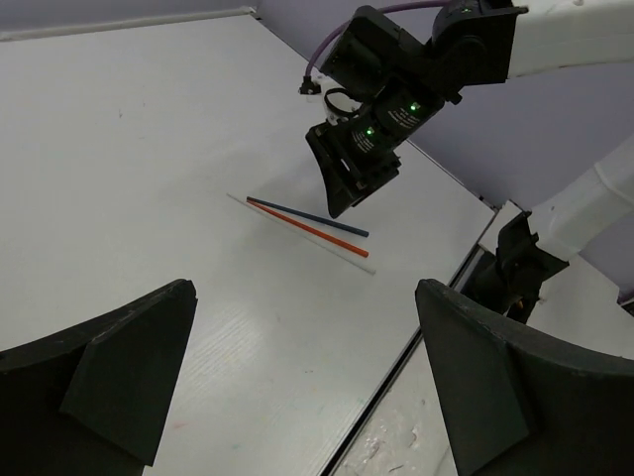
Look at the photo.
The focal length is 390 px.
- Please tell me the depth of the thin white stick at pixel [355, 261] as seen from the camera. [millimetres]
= 542
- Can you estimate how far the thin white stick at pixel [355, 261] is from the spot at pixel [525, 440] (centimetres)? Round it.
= 47
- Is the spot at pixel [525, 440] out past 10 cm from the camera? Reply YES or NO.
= NO
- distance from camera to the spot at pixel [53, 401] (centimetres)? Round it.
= 7
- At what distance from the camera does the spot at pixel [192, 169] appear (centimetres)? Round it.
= 53
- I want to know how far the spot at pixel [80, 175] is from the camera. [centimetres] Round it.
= 46
